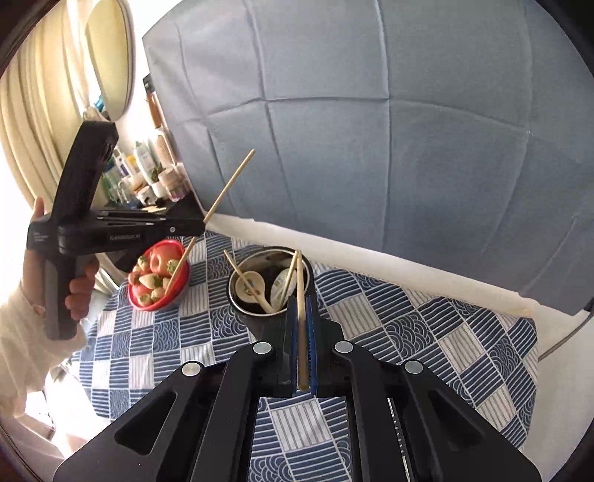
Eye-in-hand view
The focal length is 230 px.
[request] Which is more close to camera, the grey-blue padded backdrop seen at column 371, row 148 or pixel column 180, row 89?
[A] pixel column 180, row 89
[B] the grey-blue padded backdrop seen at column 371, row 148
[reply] B
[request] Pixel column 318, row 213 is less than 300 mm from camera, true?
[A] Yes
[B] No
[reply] B
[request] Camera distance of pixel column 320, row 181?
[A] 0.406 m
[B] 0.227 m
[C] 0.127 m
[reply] A
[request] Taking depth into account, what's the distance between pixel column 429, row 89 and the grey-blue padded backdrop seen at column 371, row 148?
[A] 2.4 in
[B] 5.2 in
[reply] B
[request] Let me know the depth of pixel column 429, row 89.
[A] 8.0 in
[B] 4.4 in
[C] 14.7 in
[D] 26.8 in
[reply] A
